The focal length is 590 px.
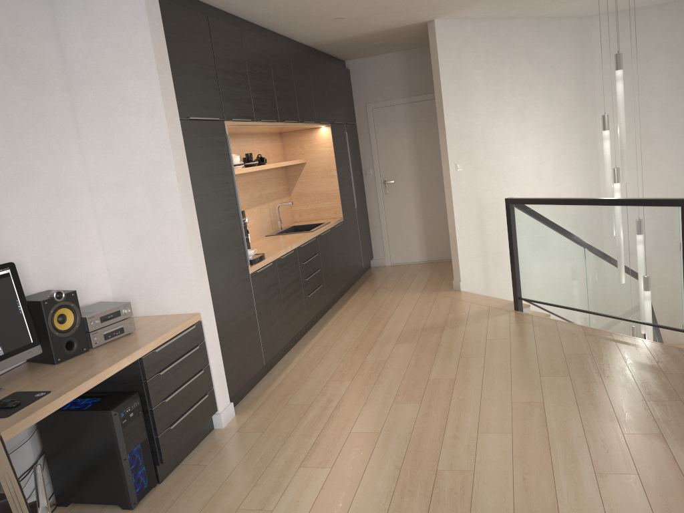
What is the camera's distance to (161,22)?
341 centimetres

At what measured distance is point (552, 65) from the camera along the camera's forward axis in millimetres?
6517

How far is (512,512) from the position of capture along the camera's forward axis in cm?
250

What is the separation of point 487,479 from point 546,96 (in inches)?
194

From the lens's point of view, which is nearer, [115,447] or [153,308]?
[115,447]

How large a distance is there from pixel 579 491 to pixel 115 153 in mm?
3028

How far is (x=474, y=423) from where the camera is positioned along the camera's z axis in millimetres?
3311

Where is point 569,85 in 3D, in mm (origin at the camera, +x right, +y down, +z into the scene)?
(2561, -1930, 6671)

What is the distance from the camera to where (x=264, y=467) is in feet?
10.3

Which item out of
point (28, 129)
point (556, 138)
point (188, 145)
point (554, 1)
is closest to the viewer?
point (28, 129)

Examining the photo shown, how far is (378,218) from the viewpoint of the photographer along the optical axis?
25.8 feet

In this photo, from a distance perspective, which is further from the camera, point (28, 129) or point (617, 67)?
point (617, 67)

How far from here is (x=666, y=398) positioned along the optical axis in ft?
10.8

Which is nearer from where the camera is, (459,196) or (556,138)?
(459,196)

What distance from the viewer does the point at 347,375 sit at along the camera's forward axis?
4269 mm

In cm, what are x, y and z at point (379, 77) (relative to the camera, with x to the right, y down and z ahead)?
(48, -227, 750)

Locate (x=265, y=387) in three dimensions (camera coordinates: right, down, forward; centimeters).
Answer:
(-55, 94, 427)

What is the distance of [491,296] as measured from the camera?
20.9 feet

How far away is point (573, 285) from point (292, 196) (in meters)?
3.35

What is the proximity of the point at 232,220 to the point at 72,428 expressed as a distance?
169 cm

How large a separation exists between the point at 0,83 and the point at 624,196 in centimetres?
649

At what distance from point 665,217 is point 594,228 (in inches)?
22.2

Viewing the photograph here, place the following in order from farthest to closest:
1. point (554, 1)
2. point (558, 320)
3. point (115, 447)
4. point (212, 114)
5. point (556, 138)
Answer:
point (556, 138) > point (554, 1) > point (558, 320) > point (212, 114) > point (115, 447)
